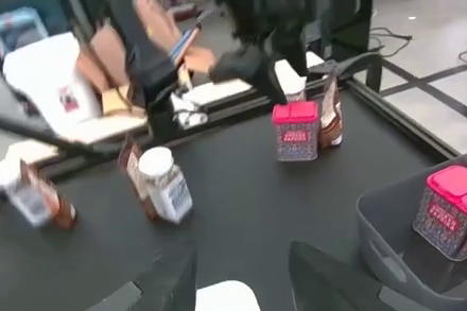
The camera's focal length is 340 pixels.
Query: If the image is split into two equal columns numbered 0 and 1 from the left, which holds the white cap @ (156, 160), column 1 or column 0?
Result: Column 0.
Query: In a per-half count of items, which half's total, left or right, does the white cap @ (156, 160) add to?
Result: Left.
